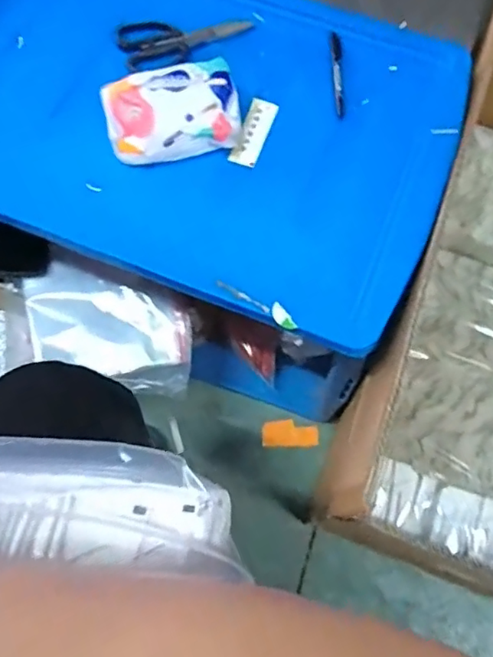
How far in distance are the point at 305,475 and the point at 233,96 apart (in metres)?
0.603

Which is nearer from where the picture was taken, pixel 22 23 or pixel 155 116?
pixel 155 116

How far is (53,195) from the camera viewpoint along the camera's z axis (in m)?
0.732

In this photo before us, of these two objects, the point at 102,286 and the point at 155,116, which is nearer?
the point at 155,116

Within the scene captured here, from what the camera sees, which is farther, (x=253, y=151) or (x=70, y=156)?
(x=70, y=156)

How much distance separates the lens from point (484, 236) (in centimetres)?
84.7

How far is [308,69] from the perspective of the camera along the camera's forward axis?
0.655 meters

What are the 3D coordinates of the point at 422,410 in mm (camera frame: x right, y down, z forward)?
(273, 123, 837)

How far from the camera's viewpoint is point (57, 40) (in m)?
0.683

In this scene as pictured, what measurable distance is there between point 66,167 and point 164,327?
0.247 meters

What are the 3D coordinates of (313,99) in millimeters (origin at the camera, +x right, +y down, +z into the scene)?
(83, -279, 649)

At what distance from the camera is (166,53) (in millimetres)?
678

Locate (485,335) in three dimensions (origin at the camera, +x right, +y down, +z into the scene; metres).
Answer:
(0.395, 0.009, 0.885)

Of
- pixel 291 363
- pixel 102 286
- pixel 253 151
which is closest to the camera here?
pixel 253 151

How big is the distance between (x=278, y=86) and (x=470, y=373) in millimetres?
527

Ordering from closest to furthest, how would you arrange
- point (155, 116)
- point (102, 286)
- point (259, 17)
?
point (155, 116) → point (259, 17) → point (102, 286)

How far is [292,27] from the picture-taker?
68.4cm

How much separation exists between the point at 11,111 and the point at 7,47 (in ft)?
0.244

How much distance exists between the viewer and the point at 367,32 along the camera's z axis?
0.688 metres

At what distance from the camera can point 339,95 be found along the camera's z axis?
2.116 ft

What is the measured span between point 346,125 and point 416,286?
9.07 inches

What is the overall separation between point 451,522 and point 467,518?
0.021 m

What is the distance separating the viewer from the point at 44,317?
2.602ft
